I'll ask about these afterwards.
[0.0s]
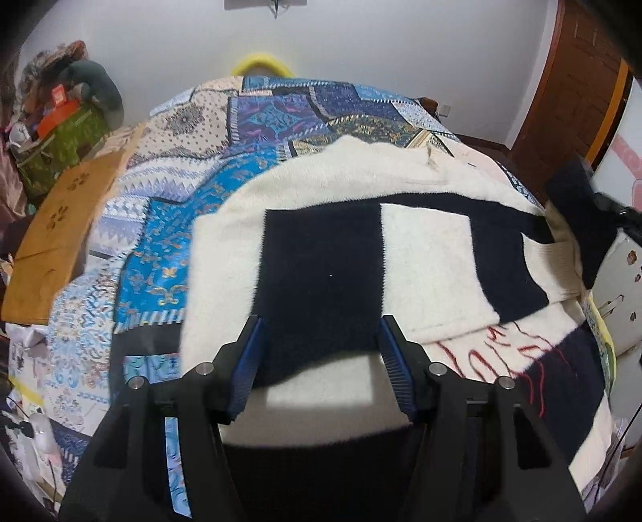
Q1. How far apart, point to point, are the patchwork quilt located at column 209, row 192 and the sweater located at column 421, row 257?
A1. Straight line: 11.0 inches.

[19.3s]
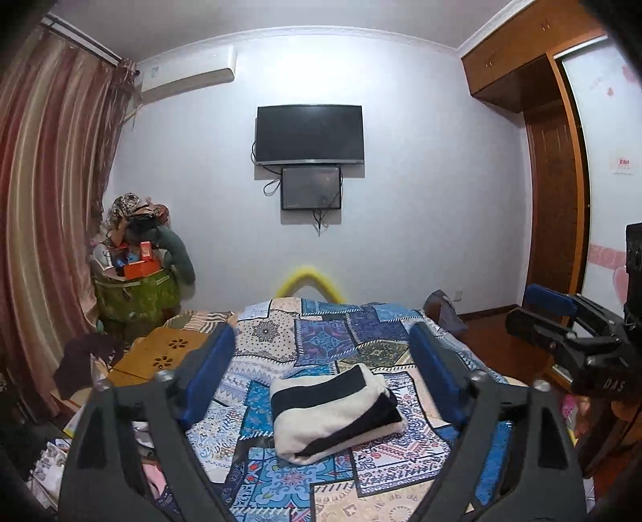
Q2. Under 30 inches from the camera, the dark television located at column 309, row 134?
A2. No

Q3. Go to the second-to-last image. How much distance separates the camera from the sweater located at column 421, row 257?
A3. About 7.3 inches from the camera.

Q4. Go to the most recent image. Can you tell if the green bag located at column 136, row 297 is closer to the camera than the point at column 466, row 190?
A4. Yes

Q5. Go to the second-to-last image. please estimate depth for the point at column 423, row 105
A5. Its depth is about 30.5 inches.

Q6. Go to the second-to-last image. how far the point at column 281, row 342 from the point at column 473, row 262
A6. 7.0 inches or so.

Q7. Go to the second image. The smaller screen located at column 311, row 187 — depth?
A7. 62.0 inches from the camera.

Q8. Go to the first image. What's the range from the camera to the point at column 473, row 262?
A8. Around 7.6 inches.

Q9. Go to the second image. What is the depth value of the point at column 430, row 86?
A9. Close to 60.8 inches.

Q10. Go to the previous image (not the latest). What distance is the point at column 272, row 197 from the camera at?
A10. Around 8.9 inches.

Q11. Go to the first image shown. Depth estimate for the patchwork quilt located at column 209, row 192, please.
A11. That's 12.1 inches.

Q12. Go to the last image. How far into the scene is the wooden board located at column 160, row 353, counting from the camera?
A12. Somewhere near 27.5 inches.

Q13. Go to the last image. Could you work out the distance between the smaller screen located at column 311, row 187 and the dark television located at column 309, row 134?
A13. It's about 14.9 inches.

